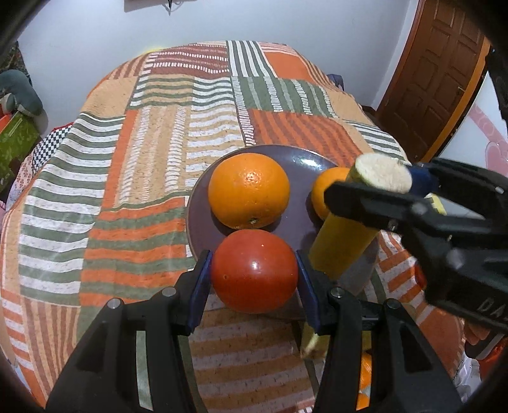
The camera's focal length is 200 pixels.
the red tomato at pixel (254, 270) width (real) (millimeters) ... 46
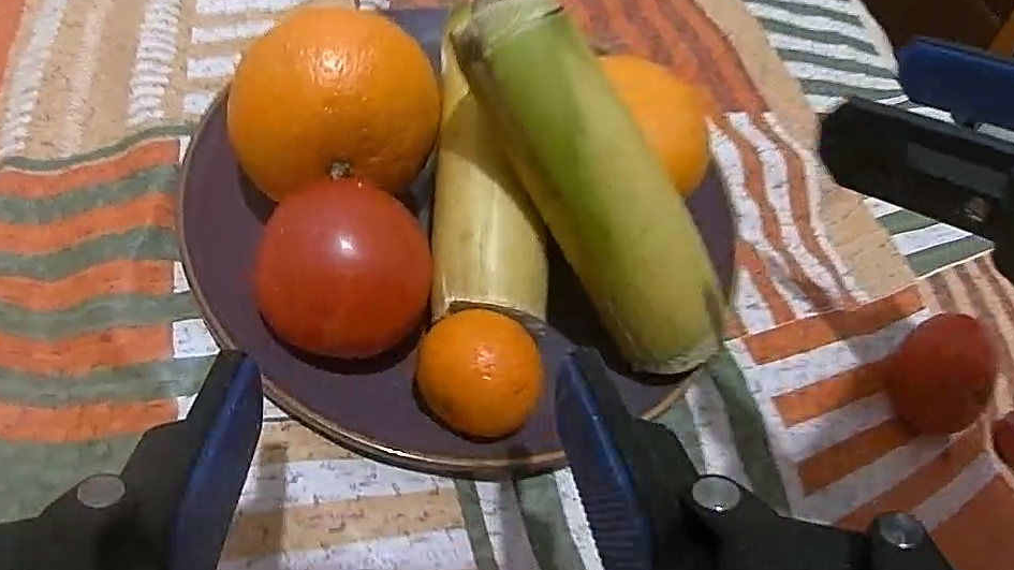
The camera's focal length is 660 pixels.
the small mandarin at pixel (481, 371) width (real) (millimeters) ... 35
